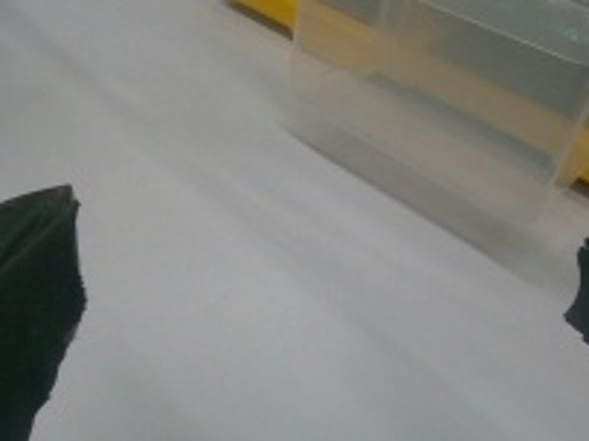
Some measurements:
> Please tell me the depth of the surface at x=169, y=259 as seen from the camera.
about 22.0 cm
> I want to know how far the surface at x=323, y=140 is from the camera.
about 27.6 cm
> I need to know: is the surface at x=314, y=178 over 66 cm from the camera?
no
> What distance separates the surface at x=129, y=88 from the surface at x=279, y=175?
about 9.4 cm
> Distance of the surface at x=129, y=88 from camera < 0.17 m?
no
